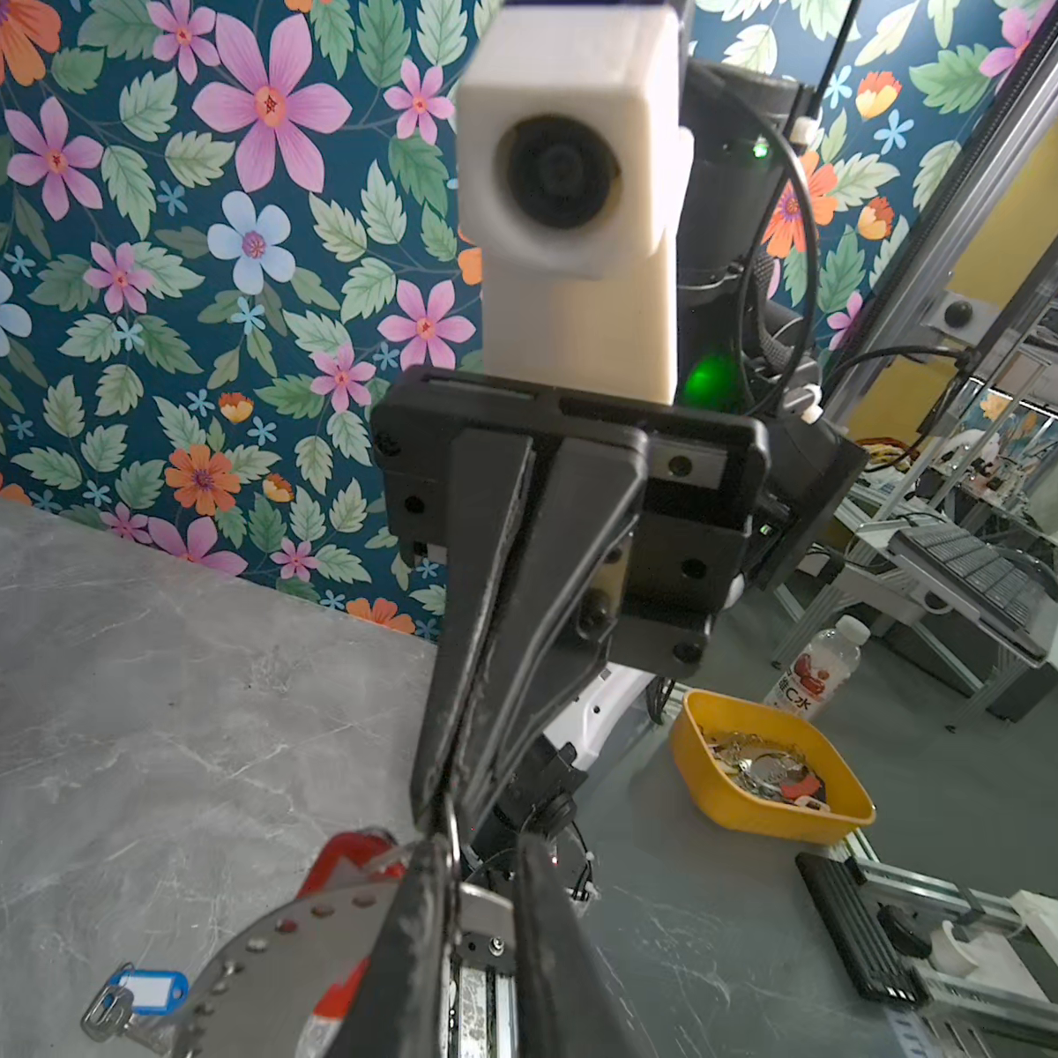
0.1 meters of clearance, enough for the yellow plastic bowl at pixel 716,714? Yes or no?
No
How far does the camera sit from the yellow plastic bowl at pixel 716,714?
0.799 meters
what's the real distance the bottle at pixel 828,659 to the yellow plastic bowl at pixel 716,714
0.204 meters
